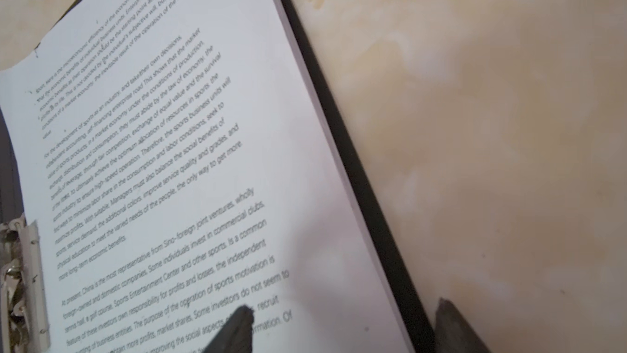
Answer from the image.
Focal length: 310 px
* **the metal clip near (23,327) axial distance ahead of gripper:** 5.6 centimeters
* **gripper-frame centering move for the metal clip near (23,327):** left by 18.0 centimeters, then down by 8.1 centimeters
